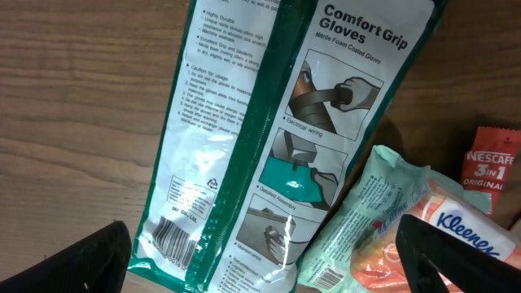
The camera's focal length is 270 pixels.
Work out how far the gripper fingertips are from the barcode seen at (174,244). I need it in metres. 0.131 m.
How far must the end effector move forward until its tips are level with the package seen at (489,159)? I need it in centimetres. 7.4 cm.
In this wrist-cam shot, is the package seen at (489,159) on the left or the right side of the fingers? Right.
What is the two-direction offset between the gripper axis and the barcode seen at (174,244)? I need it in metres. Left: 0.064 m / down: 0.082 m.
